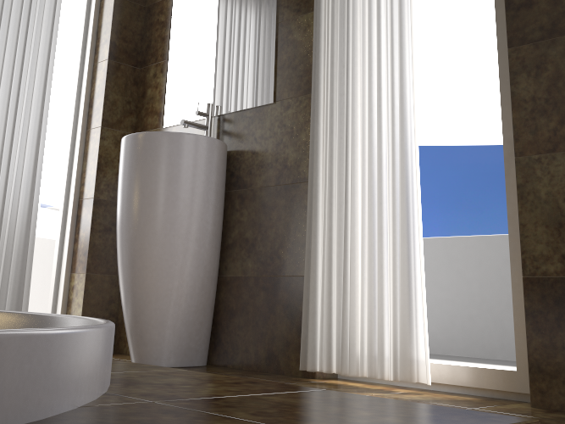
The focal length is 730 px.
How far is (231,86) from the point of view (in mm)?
3260

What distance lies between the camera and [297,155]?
2.94 meters

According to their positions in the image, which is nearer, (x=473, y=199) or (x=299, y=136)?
(x=299, y=136)

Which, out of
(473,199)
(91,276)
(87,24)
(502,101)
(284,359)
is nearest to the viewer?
(502,101)

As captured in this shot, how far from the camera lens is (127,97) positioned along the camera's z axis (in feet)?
12.3

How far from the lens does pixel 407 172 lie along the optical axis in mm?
2522

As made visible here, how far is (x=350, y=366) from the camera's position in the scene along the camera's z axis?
8.52 feet

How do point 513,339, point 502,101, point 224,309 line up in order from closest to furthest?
point 502,101 < point 224,309 < point 513,339

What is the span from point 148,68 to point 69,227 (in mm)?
901

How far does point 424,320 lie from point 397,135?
2.05ft

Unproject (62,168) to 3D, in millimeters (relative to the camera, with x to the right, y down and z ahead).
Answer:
(-1135, -224, 3752)

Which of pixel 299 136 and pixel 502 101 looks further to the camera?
pixel 299 136

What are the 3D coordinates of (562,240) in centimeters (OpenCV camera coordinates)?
(81, 7, 219)

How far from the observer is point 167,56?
3.65m

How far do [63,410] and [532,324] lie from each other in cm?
170

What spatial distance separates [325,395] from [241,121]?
2.20 m

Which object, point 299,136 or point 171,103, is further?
point 171,103

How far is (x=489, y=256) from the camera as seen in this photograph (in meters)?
5.17

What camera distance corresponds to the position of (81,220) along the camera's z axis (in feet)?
11.9

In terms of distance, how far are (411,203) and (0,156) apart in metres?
1.81

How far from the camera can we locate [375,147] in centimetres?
264

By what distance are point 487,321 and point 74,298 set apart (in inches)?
112

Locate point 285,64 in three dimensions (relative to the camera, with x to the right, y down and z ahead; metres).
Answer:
(0.01, -0.62, 3.05)
